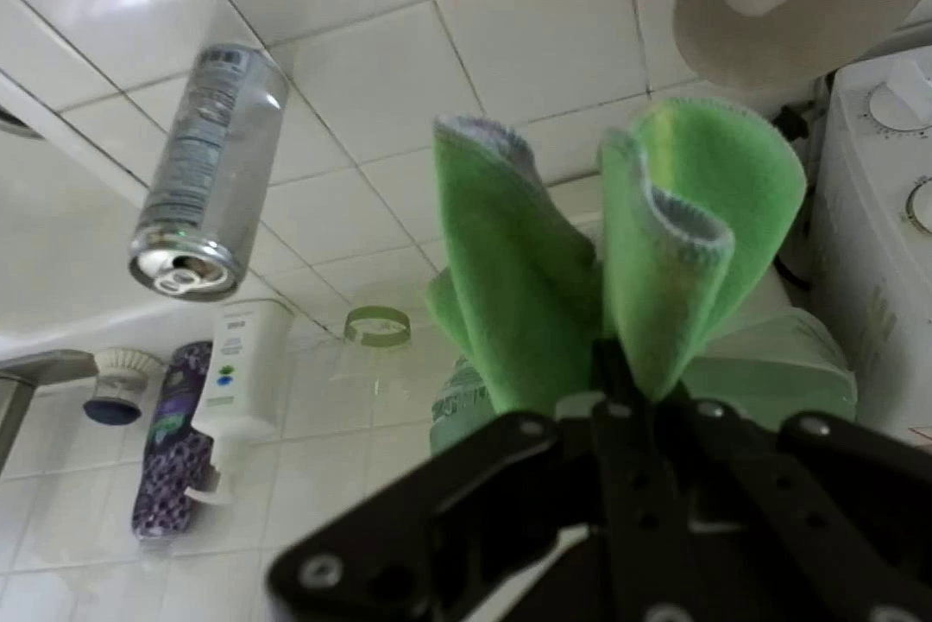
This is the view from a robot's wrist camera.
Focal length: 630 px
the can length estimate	156mm.
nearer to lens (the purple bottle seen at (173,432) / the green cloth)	The green cloth.
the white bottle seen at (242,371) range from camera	612mm.
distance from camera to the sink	775mm.
